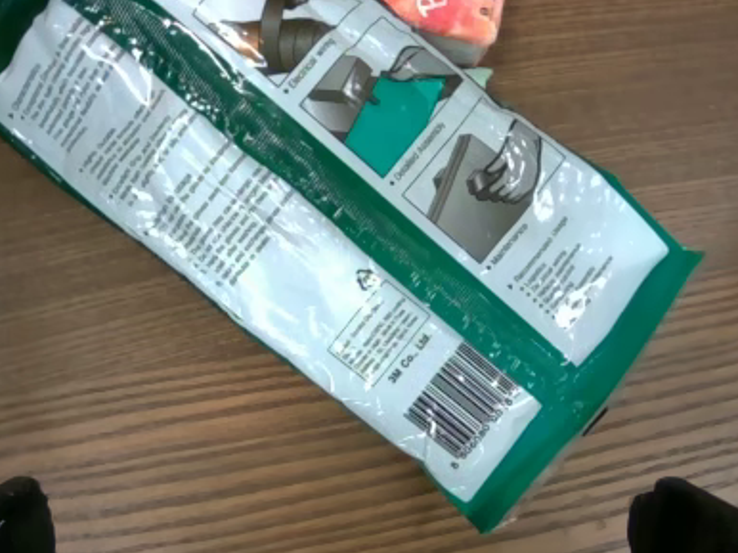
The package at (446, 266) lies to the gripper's right.
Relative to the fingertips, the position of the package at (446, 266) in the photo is higher.
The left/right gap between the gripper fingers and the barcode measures 4.1 cm to the right.
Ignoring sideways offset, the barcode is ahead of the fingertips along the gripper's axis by 11.9 cm.
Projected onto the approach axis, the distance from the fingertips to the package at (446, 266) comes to 13.5 cm.
